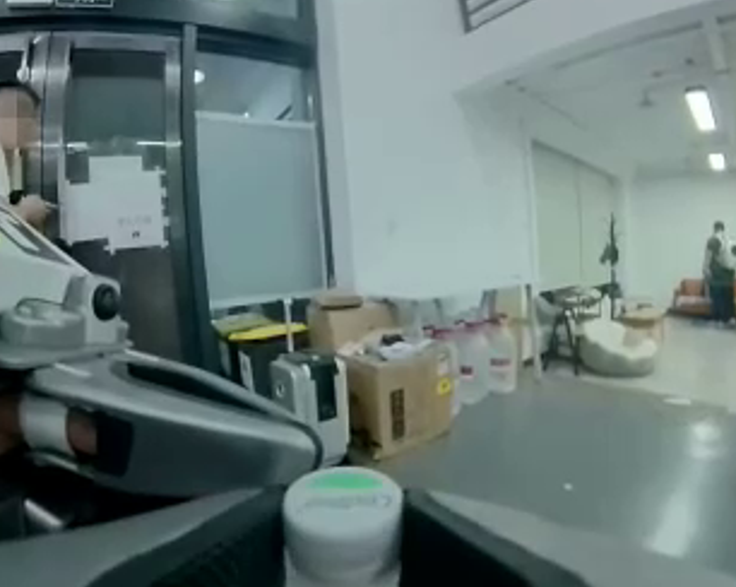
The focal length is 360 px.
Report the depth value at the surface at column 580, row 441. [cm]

164.8 cm.

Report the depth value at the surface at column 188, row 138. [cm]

199.2 cm.

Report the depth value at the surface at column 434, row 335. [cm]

220.7 cm.

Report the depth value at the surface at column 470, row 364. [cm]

230.4 cm.

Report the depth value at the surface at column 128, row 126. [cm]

180.1 cm.

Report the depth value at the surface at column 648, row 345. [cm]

337.6 cm.

